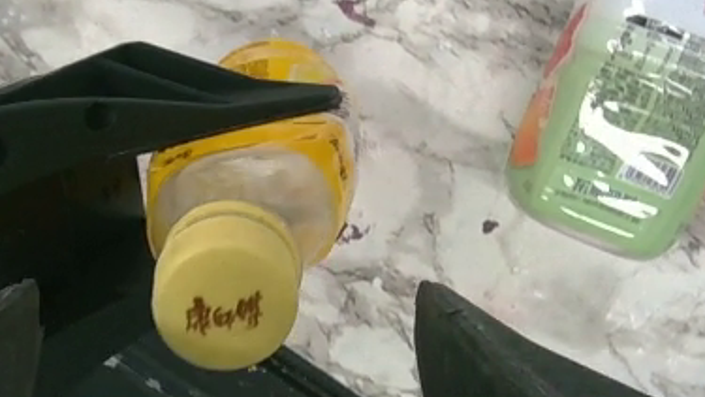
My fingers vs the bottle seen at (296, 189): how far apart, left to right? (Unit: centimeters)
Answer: 1.7 centimeters to the right
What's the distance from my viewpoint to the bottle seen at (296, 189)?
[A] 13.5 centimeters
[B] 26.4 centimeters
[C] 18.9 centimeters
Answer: C
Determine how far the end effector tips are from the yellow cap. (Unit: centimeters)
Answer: 0.9 centimeters
